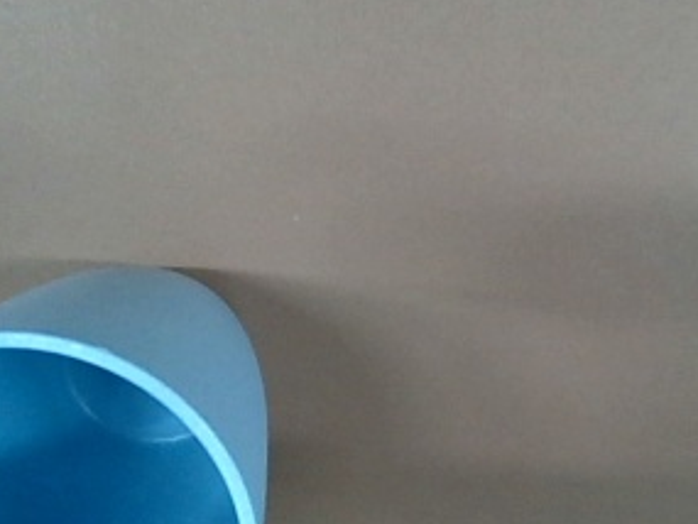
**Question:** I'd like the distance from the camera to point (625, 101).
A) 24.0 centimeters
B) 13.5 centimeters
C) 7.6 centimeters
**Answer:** A)

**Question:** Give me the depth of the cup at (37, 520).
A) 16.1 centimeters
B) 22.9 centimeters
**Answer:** B)

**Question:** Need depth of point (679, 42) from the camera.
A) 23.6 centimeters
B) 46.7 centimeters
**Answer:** A)

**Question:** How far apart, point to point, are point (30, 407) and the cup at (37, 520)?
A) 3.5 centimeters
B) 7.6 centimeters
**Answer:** A)

